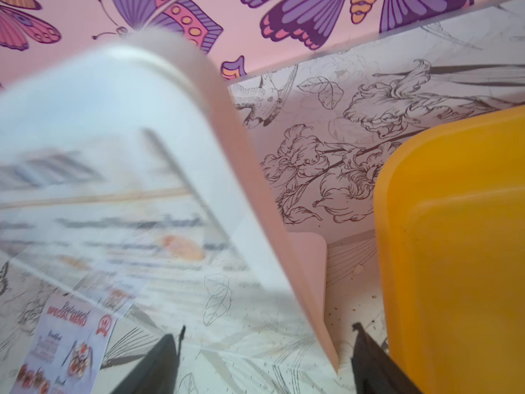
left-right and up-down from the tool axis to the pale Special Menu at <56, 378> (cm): left 24.3 and down 20.4
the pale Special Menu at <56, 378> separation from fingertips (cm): 33.5
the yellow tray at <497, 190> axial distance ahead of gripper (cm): 11.0
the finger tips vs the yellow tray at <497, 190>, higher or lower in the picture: lower
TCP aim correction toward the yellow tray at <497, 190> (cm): right 17.7 and up 1.7
